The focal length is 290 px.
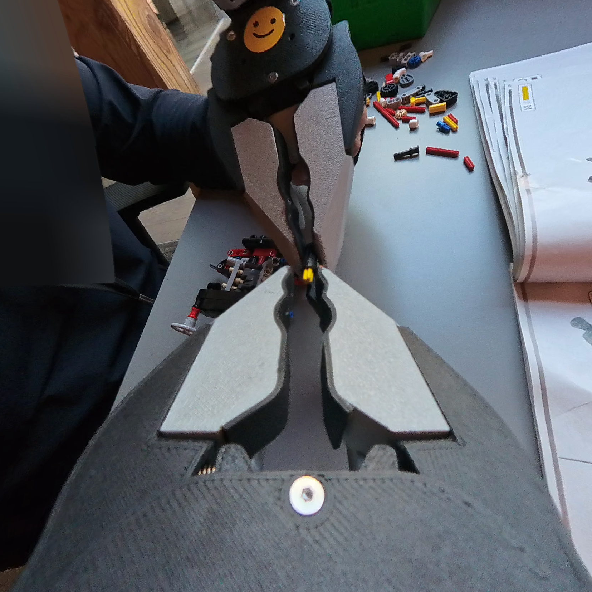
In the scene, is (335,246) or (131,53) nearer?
(335,246)

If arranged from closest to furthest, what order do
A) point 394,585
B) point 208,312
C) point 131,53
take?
point 394,585, point 208,312, point 131,53

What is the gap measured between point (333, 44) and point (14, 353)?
1.056 feet

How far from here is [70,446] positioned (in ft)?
0.952

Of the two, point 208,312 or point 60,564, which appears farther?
point 208,312

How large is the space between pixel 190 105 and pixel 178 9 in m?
5.061

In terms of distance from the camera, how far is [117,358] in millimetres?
315

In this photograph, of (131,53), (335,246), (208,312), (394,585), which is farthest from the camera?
(131,53)

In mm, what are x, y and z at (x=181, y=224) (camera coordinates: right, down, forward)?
(-644, -408, 1671)

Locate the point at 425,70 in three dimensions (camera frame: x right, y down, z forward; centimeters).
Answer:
(15.9, -27.5, 34.8)

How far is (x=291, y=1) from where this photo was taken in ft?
0.521

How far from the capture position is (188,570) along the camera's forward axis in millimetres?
42

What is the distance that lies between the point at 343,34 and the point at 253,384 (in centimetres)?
18.1

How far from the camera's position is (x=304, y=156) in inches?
6.03

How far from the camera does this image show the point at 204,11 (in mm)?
3697

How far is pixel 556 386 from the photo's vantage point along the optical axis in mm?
151

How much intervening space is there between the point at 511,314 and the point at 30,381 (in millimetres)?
377

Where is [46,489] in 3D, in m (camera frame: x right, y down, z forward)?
(-0.252, 0.197, 0.301)

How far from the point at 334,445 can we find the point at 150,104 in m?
0.422

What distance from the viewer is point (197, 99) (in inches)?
13.32

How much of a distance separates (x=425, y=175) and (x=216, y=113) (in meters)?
0.193

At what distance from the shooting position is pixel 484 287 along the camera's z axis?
197mm
